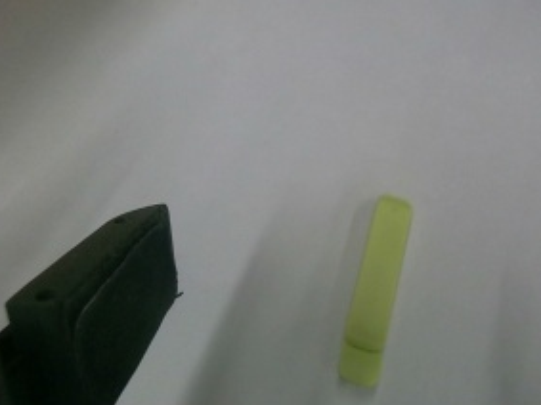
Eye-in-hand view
Q: From the camera's point of view, how much farther is the spot at [216, 170] than the spot at [448, 394], in mm? A rough figure will do. Say it as you would aloud.
A: thirty-three millimetres
Q: Seen from the camera, which is farther off, the spot at [90, 251] or the spot at [31, 69]?
A: the spot at [31, 69]
Q: Distance of the spot at [425, 358] from the lens, in mm? A rough figure will do. Say it as you would aloud.
A: one hundred forty millimetres
Q: What's the spatial distance between the spot at [299, 402] and the spot at [216, 170], in mm? A rough figure will do. Say it as you would aloud.
A: eighty-nine millimetres
Q: What distance is the spot at [299, 402] from the camera at, in mm? A rough figure will do. Say it as you would aloud.
A: one hundred thirty-five millimetres
